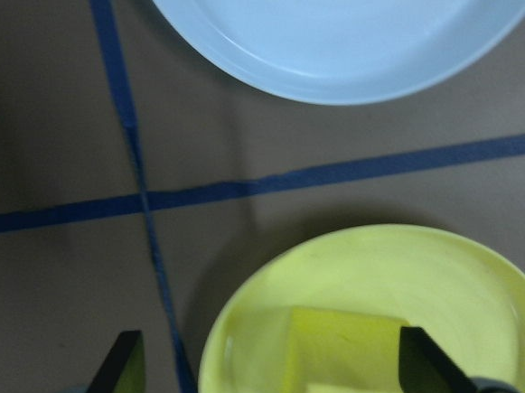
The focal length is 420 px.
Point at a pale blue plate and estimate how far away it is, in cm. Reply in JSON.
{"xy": [334, 35], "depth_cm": 19.3}
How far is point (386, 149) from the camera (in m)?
0.206
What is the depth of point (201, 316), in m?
0.233
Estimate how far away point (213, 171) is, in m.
0.212
